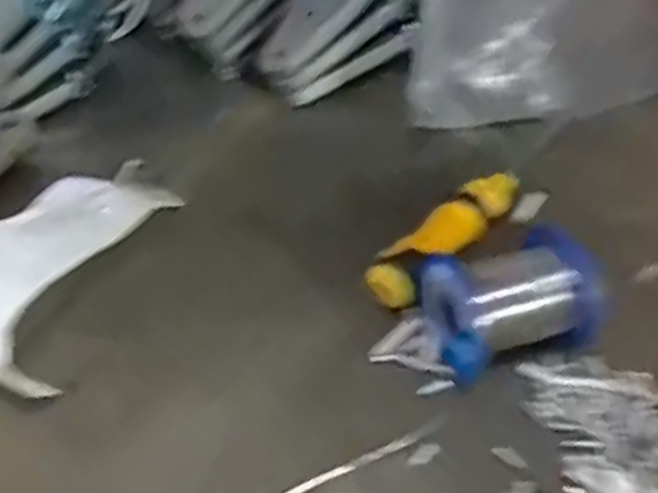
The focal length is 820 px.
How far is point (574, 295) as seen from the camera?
399mm

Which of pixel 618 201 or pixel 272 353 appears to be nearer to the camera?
pixel 272 353

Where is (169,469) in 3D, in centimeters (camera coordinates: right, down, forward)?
(-7.7, 10.7, 39.2)

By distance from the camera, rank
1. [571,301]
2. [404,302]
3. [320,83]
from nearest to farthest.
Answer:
[571,301]
[404,302]
[320,83]

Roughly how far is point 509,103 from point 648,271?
0.148 meters

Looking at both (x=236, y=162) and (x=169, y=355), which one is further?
(x=236, y=162)

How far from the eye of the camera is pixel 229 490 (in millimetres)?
409

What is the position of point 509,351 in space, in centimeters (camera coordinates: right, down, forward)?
(9.1, 5.3, 41.9)

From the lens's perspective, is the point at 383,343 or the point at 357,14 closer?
the point at 383,343

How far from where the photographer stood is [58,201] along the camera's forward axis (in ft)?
1.490

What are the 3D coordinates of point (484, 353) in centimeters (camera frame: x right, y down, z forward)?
(7.6, 5.2, 40.5)

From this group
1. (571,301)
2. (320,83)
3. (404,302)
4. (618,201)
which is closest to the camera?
(571,301)

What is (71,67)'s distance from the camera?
567 mm

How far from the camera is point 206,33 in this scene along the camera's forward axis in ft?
1.875

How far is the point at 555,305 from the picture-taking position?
0.399 m

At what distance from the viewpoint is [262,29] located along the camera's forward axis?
1.930 feet

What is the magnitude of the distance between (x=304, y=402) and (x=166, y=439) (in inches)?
3.03

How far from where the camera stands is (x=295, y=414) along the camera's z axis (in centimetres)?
43.0

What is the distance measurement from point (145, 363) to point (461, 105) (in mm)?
260

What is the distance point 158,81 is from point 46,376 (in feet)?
0.873

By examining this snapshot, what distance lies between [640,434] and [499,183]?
165 millimetres

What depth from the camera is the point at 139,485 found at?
1.266 feet

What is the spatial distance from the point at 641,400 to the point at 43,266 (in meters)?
0.309
